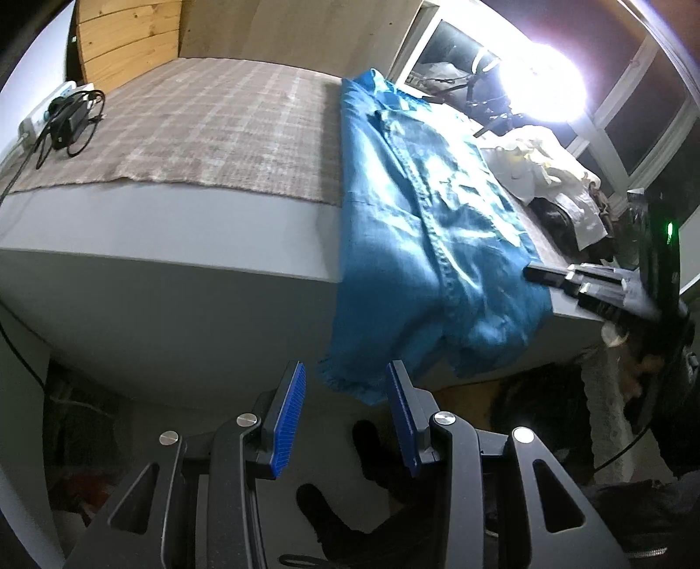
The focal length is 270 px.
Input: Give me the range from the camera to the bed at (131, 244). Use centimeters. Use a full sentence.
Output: The bed at (131, 244) has a depth from the camera of 13.2 centimetres.
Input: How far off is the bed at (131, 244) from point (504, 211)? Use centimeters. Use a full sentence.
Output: The bed at (131, 244) lies at a distance from point (504, 211) of about 43.3 centimetres.
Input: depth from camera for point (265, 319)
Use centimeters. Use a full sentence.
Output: Point (265, 319) has a depth from the camera of 19.9 centimetres.
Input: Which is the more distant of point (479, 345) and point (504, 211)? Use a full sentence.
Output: Given point (479, 345) and point (504, 211), the farther one from the lens is point (504, 211).
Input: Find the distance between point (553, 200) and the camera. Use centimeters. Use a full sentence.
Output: The estimated depth of point (553, 200) from the camera is 42.9 centimetres.
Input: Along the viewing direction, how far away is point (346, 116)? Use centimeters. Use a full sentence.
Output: The camera is separated from point (346, 116) by 29.6 centimetres.
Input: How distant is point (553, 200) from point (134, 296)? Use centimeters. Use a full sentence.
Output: The 3D distance between point (134, 296) and point (553, 200) comes to 69.7 centimetres.
